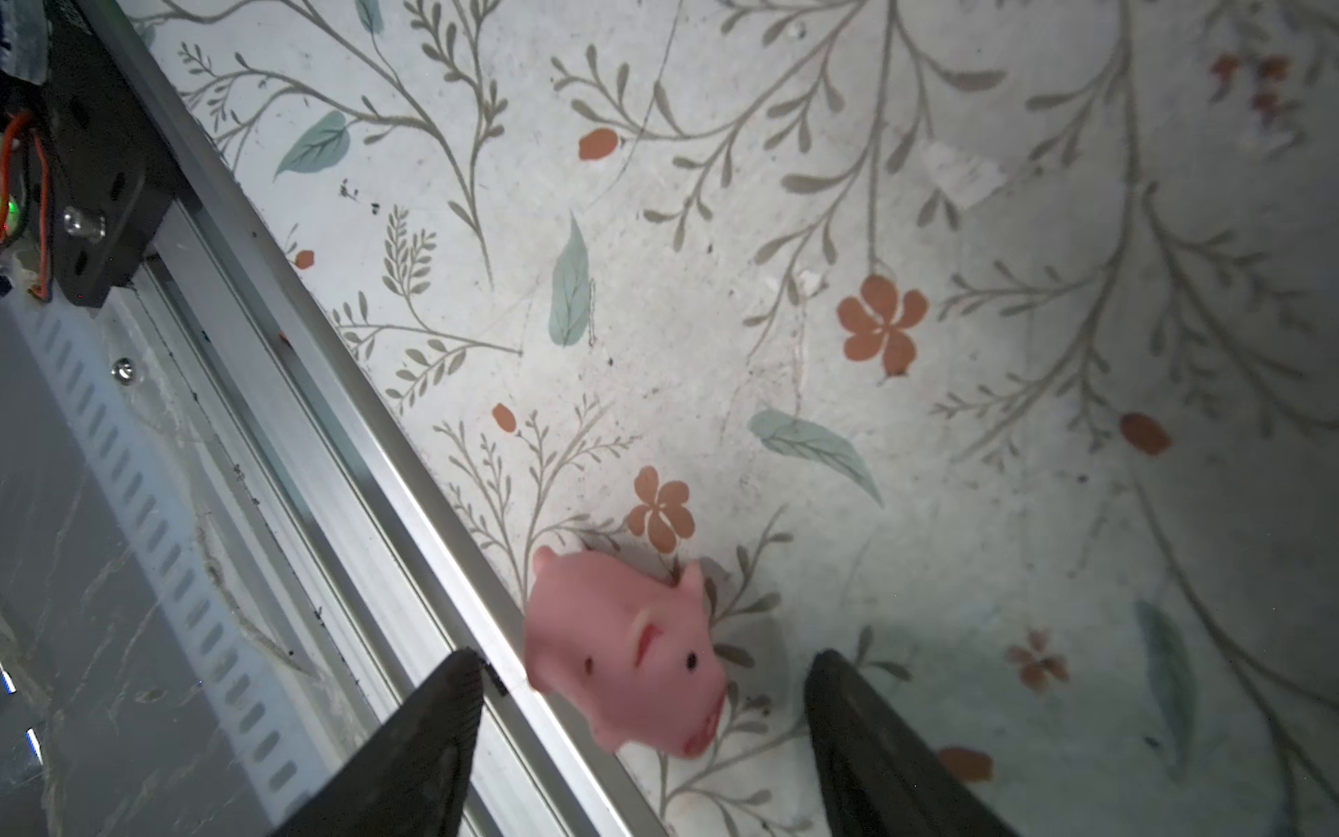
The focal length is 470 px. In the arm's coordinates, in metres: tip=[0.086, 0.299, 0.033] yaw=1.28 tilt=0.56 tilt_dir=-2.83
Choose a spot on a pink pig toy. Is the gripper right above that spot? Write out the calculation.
Pink pig toy: pixel (621, 652)
Going straight down, the gripper lands at: (639, 675)
Error right in the picture: about -0.001 m
Error up in the picture: about 0.007 m
Picture right, in the arm's axes = (cos(yaw), sin(yaw)) = (cos(1.28), sin(1.28)) = (0.287, 0.958)
Picture up, in the arm's axes = (-sin(yaw), cos(yaw)) = (-0.958, 0.287)
Move = error right * picture right + error up * picture up = -0.001 * (0.287, 0.958) + 0.007 * (-0.958, 0.287) = (-0.007, 0.001) m
New position = tip + move = (0.086, 0.299) + (-0.007, 0.001) = (0.079, 0.300) m
Length of the move = sqrt((-0.007)^2 + 0.001^2) = 0.007 m
Lined up (within 0.02 m)? 0.007 < 0.02, so yes
